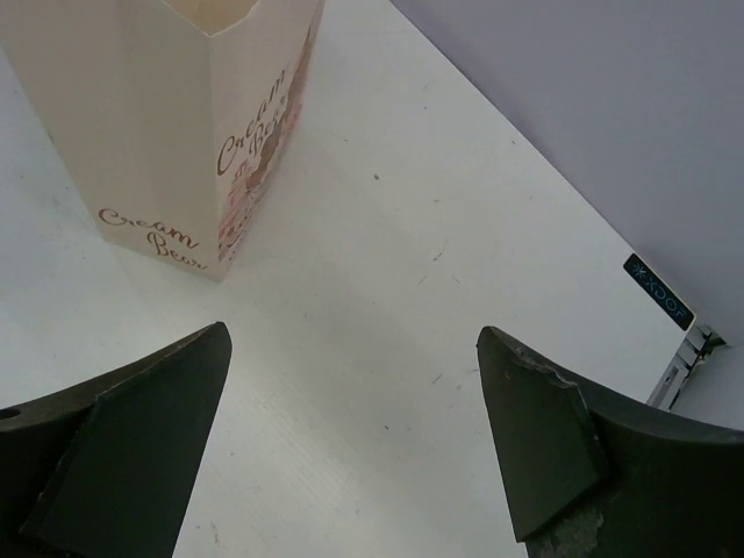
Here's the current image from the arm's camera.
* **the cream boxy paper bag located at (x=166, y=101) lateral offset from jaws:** left by 9.6 centimeters
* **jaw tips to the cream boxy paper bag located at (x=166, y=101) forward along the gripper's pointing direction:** 12.9 centimeters
